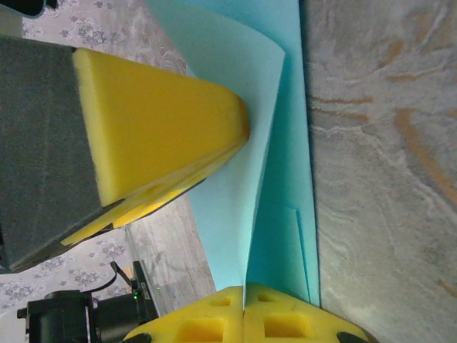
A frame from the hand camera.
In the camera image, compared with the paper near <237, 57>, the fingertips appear lower.
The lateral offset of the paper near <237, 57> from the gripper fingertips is 0.2 cm to the left.
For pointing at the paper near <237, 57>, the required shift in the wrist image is up.
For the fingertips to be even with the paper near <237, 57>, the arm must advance 2.8 cm.
